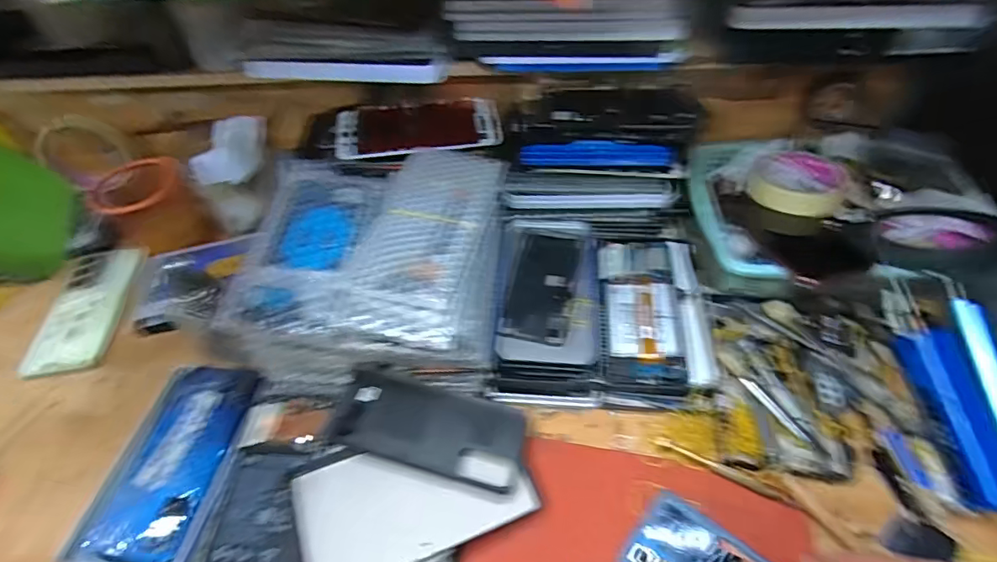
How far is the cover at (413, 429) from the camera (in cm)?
40.5
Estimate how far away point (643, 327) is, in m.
0.47
